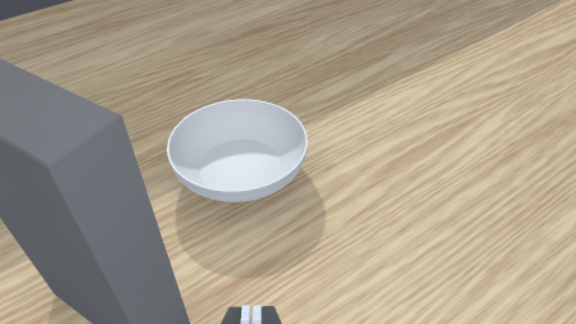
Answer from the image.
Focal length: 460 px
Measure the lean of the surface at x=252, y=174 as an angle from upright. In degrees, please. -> 90
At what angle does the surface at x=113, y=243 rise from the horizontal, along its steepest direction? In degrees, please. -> 90
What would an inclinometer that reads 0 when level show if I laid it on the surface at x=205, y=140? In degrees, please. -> 35
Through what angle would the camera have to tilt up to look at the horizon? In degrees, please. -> 43
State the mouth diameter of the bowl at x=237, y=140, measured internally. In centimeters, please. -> 10
